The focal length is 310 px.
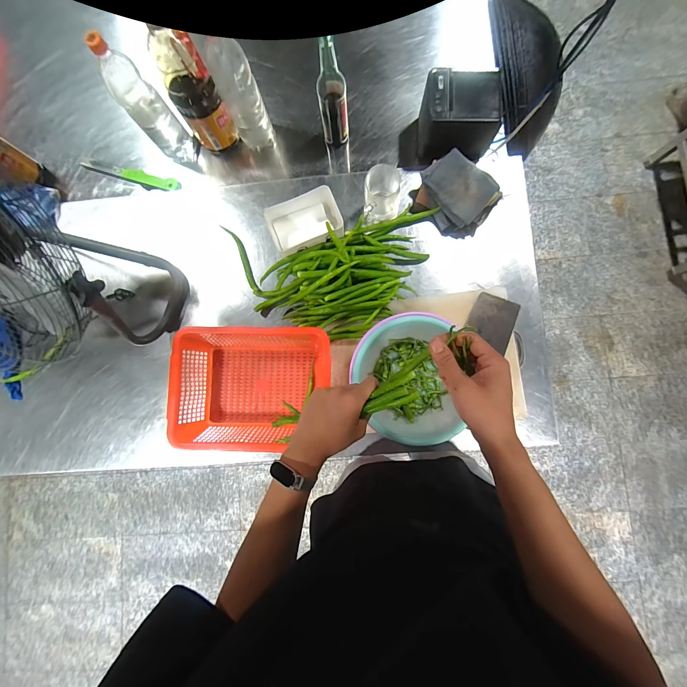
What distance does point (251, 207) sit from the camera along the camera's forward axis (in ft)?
2.663

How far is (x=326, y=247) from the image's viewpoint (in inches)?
27.92

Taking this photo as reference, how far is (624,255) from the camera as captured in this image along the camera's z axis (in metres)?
1.503

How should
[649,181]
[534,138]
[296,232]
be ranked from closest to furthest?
[296,232] → [534,138] → [649,181]

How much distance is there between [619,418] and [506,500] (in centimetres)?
156.0

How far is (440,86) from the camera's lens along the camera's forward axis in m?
0.684

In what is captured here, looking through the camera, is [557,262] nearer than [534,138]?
No

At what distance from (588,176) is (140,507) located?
9.173 ft

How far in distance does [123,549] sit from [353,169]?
6.467ft

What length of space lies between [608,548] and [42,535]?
2.701 metres

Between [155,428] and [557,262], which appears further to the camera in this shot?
[557,262]

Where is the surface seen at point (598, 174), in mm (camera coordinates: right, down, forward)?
(1293, -855, 1575)

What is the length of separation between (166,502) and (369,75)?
190.6 centimetres

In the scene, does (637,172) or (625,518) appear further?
(637,172)

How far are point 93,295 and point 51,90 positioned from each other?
0.935m

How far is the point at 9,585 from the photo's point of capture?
59.94 inches

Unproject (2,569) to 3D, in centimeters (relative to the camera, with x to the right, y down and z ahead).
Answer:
(-166.5, 110.4, 151.6)

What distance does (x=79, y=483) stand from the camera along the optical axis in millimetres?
1577

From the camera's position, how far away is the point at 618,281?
1499 millimetres

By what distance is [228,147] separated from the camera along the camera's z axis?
839 mm

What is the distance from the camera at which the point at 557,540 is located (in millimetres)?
326

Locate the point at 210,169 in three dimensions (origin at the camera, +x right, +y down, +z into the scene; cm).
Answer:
(-39.0, -51.3, 91.4)

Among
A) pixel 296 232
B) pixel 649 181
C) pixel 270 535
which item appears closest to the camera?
pixel 270 535
